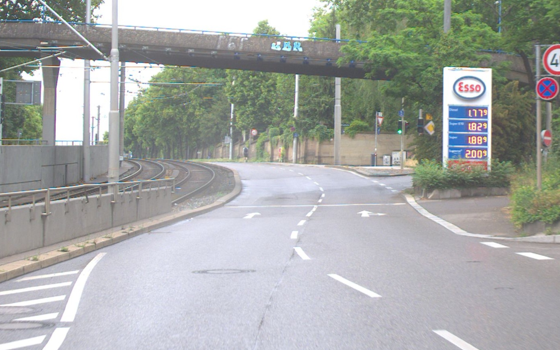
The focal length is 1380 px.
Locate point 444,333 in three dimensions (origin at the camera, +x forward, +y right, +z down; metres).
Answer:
(11.87, 1.42, 1.36)

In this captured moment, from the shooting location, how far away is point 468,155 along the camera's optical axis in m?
50.6

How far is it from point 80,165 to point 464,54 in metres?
22.0

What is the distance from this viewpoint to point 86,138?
69303 mm

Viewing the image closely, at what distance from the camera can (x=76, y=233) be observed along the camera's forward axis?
23.7 metres

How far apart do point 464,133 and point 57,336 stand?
40.0 m

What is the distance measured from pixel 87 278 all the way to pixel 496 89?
114 feet

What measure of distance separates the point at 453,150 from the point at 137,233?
26491 mm

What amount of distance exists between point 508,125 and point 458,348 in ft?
139

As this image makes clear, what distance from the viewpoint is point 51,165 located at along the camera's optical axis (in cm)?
5835

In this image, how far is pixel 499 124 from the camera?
50747mm

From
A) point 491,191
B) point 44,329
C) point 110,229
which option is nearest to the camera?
point 44,329

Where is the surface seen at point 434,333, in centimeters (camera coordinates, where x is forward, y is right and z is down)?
(1186, 133, 135)

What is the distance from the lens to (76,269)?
19.6 meters

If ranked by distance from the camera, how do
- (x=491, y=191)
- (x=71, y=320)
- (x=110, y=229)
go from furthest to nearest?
1. (x=491, y=191)
2. (x=110, y=229)
3. (x=71, y=320)

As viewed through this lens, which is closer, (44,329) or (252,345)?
(252,345)

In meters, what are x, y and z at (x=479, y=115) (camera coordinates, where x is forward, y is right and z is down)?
(50.72, 7.36, -2.17)

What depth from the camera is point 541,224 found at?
24793mm

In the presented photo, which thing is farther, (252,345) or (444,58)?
(444,58)

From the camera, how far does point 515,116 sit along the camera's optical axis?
171 ft

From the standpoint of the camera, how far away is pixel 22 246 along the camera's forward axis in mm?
19965

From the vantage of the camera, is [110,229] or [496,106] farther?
[496,106]

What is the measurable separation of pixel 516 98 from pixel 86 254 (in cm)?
3416
